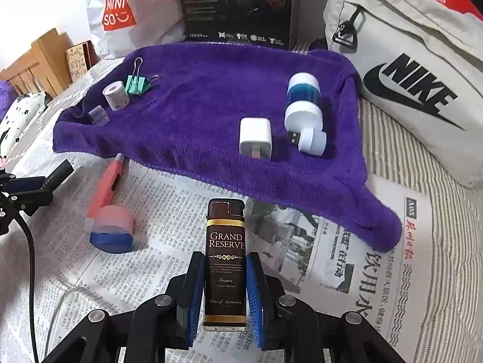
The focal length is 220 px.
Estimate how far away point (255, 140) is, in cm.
16.4
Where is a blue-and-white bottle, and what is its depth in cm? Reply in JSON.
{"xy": [303, 98], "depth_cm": 17.9}
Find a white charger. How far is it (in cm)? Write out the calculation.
Pixel: (255, 136)
Edge pixels: (239, 137), (271, 139)
Apparent span = √((271 − 239)² + (139 − 137)²) = 32 px
Actual span ≈ 2.5 cm
Depth = focal length × actual span / apparent span = 220 × 2.5 / 32 = 17.2 cm
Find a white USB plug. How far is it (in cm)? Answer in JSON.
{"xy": [312, 141], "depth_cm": 17.0}
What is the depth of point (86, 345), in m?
0.049
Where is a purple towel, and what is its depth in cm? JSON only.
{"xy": [207, 109], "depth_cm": 22.8}
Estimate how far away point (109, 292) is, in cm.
14.1
